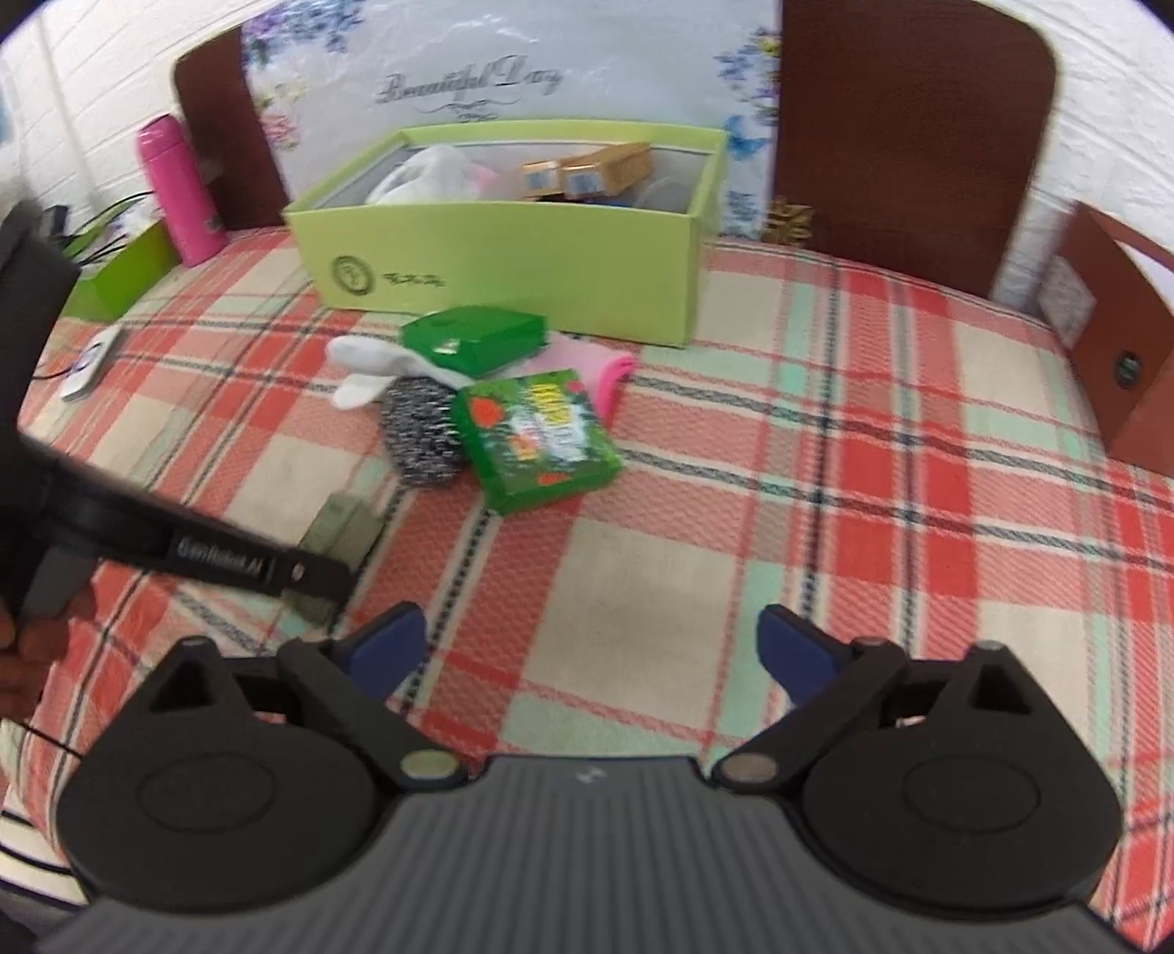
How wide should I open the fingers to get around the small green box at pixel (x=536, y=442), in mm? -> It's about 61 mm across.
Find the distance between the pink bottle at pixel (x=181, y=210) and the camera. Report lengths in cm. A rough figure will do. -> The camera is 44 cm from the pink bottle at pixel (x=181, y=210).
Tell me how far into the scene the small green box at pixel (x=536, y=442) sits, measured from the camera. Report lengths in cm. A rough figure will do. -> Somewhere near 24 cm.
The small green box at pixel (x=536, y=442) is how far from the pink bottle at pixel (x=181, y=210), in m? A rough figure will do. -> About 0.57 m, straight-line.
